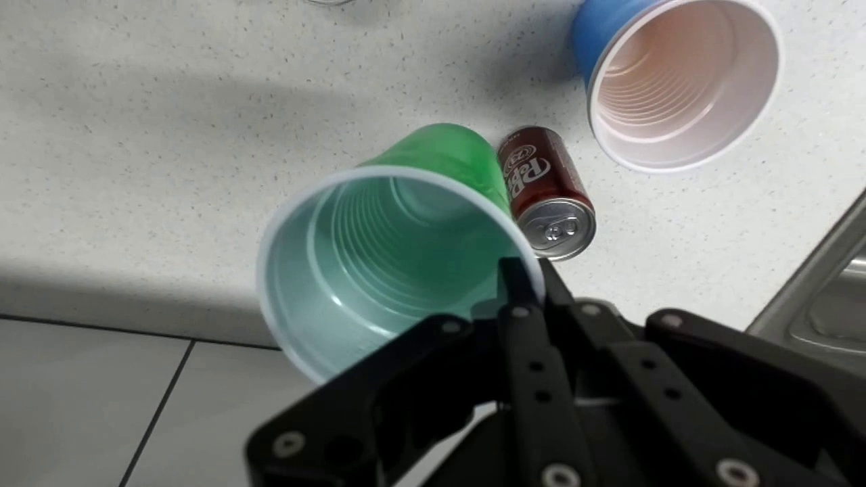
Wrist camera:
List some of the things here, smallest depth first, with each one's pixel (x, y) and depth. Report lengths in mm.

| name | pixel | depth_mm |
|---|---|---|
| blue plastic cup | [672, 85] | 315 |
| Dr Pepper soda can | [549, 201] | 318 |
| stainless steel sink | [820, 312] | 511 |

